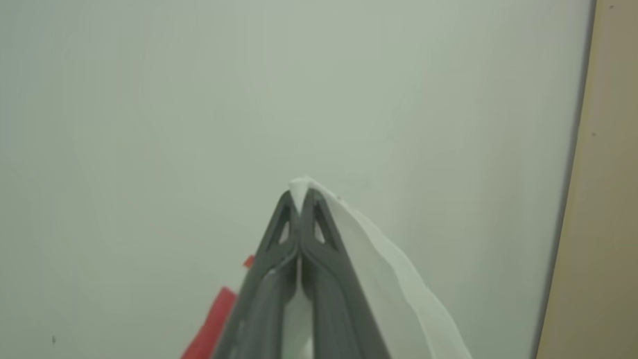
- Is the spot at [7, 36] less than 60 cm from the camera? (Y/N)
= Y
- Depth to the pale wall at [58, 99], please. (in centimetres) Leave out the unit.
= 33.6
- In terms of depth, which comes first from the camera: the spot at [289, 10] or the spot at [74, 59]?
= spot at [74, 59]
- Is it more than 80 cm from the camera to the spot at [100, 1]? (Y/N)
= N
- Find the distance between the spot at [55, 159] and the camera. (in centimetres) Leave out the unit.
= 33.9
